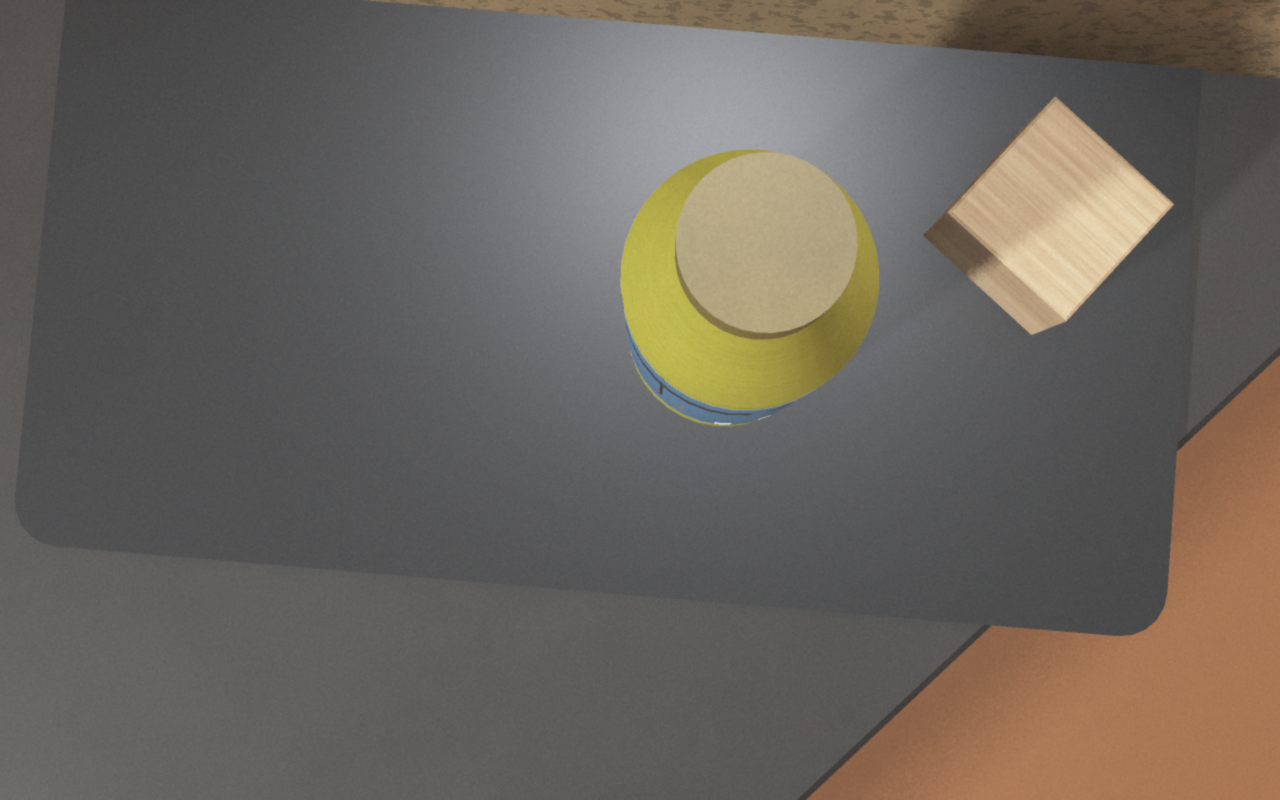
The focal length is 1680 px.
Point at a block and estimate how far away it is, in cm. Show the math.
Pixel: (1048, 219)
Edge pixels: (983, 290), (1113, 149)
Span in pixels = sqrt((1113 - 983)^2 + (290 - 149)^2) = 192 px
Physical span: about 4.8 cm
Depth = focal length * physical span / span in pixels = 1680 * 4.8 / 192 = 42.0 cm
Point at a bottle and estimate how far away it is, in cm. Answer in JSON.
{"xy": [746, 285], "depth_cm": 27.7}
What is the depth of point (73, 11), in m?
0.437
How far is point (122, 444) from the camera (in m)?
0.431
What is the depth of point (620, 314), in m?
0.432
